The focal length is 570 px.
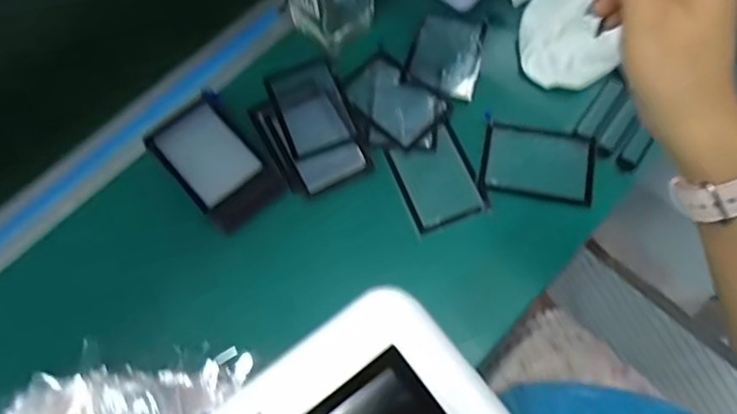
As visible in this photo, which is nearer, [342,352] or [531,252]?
[342,352]

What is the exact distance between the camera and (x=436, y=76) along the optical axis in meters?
0.46

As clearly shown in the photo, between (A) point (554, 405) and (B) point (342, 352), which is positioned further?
(A) point (554, 405)

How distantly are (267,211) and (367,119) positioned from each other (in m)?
0.11

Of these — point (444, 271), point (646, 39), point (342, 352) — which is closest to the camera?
point (342, 352)

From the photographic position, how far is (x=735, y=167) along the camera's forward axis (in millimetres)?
294

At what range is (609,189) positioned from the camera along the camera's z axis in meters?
0.42

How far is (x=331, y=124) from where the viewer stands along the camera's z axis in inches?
17.63

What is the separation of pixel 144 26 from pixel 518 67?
33.0 centimetres

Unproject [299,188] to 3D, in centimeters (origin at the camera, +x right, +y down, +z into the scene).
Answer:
(-5.2, -1.4, 42.9)

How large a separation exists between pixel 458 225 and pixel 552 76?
147mm

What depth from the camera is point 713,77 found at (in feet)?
0.92

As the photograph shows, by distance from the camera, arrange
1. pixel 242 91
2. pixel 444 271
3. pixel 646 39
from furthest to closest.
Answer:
pixel 242 91, pixel 444 271, pixel 646 39

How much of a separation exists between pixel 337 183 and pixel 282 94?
0.293 feet

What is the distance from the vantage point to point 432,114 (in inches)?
17.70

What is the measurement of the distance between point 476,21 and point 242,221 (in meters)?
0.26

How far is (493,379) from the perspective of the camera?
512mm

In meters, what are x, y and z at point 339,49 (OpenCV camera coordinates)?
(-0.024, -0.129, 0.465)

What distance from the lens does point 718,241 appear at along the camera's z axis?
0.31 meters

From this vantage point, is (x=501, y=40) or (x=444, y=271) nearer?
(x=444, y=271)

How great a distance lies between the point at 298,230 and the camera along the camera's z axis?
1.377 feet

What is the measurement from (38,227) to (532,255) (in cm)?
36.7

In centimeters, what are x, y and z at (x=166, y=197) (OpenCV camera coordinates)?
(-15.1, -0.7, 42.7)
